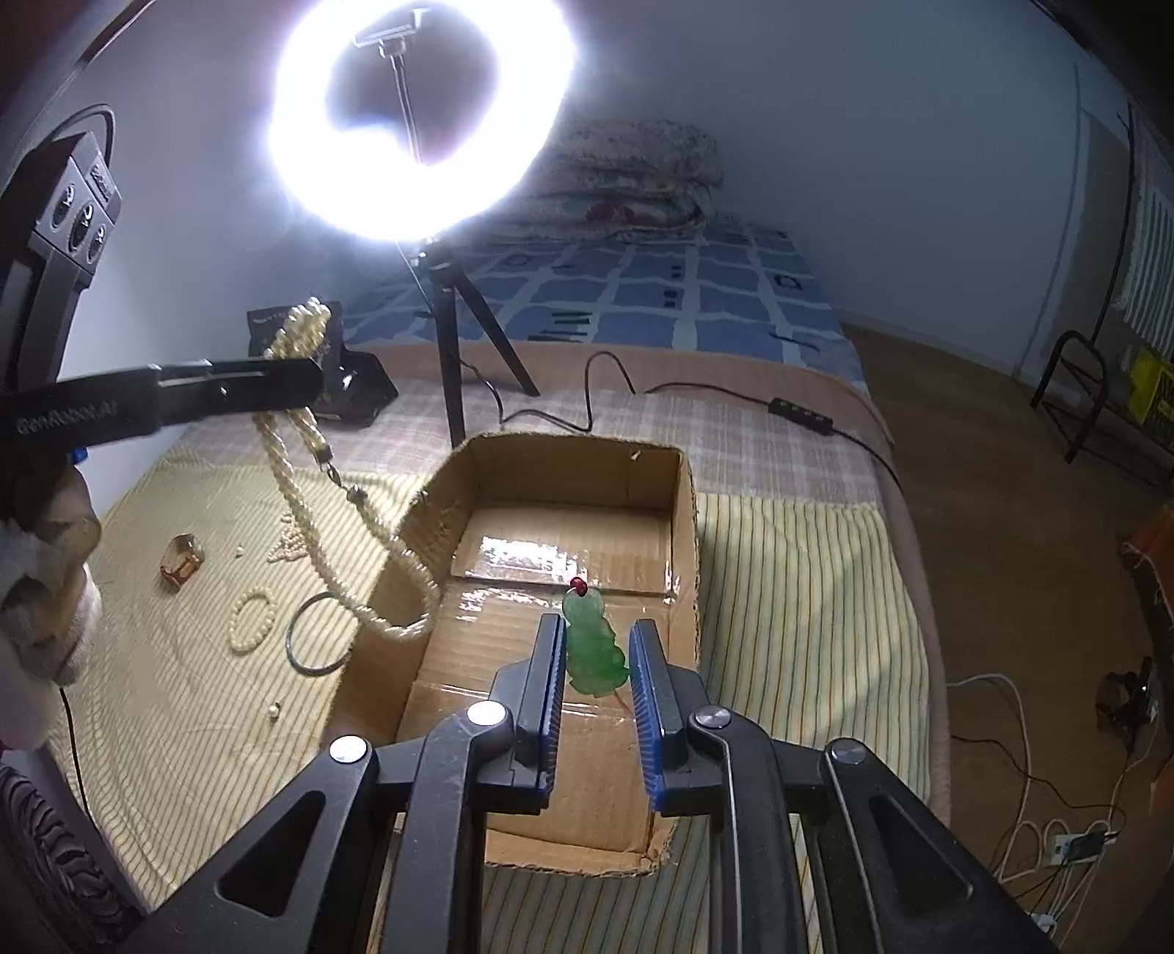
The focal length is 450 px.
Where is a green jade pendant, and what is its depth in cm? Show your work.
Location: (596, 671)
Opposite edges: (570, 582), (605, 695)
Apparent size = sqrt((605 - 570)^2 + (695 - 582)^2) = 118 px
Physical size: about 3.3 cm
Depth = focal length * physical size / apparent size = 450 * 3.3 / 118 = 12.6 cm
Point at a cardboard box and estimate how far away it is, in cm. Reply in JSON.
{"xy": [519, 514], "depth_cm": 34.5}
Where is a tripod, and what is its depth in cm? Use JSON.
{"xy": [434, 263], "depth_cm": 34.5}
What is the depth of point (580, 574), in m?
0.305
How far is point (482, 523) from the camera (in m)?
0.340
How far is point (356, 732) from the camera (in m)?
0.198
